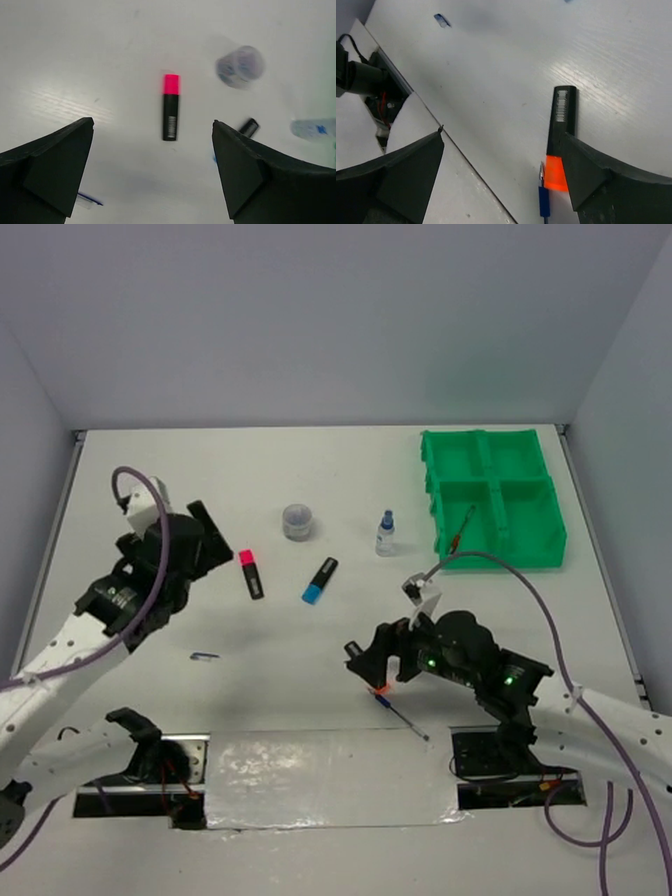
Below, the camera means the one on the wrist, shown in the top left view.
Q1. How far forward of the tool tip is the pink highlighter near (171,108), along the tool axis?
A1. 127 millimetres

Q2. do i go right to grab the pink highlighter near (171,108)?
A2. Yes

